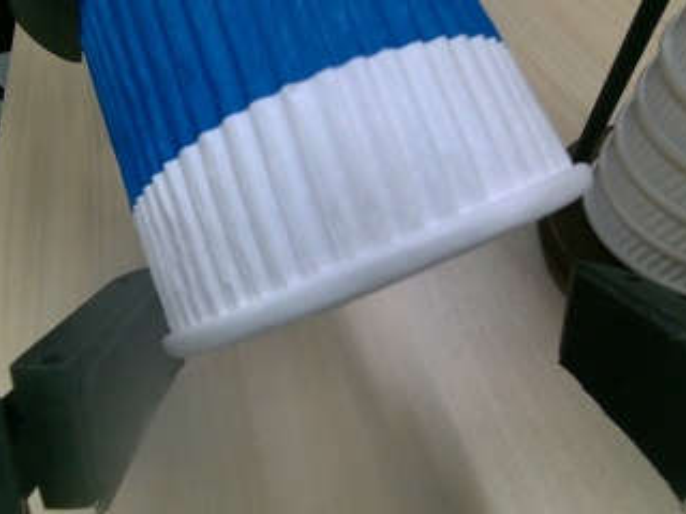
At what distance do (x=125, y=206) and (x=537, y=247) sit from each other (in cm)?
18.2

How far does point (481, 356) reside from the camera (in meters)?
0.17

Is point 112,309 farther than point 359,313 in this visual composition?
No

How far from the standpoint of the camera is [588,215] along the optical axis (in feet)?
0.58

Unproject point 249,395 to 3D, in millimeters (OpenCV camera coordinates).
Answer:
(-33, 49, 164)

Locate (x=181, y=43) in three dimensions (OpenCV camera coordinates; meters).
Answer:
(-0.021, -0.028, 0.061)

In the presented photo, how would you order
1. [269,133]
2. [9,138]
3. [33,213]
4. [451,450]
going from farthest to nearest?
[9,138] > [33,213] > [451,450] > [269,133]

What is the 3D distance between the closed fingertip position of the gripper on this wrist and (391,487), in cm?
7.4

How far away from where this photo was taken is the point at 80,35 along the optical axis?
73mm

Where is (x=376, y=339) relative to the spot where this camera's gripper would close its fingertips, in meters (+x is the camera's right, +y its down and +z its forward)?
(0.007, 0.024, 0.059)

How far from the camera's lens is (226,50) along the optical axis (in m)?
0.06

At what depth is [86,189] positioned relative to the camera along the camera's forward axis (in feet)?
0.73

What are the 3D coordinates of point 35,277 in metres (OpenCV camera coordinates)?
(-0.133, 0.009, 0.196)

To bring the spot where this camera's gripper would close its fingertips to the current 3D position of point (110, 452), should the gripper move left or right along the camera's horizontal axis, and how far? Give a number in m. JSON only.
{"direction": "left", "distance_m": 0.040}

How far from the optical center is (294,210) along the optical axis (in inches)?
2.38

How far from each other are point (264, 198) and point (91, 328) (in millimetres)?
35

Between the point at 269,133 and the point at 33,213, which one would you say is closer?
the point at 269,133

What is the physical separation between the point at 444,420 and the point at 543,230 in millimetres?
85

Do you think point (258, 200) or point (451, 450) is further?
point (451, 450)

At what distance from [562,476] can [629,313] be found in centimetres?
9.8

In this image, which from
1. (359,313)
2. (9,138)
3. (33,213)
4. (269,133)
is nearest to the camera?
(269,133)

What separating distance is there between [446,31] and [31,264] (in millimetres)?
207

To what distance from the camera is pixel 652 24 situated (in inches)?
5.17

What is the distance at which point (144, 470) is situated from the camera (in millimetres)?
152

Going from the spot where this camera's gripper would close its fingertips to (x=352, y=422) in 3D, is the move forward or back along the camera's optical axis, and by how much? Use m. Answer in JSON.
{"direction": "forward", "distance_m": 0.044}

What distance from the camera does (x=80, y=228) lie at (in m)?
0.21

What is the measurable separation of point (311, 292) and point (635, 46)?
0.13 m
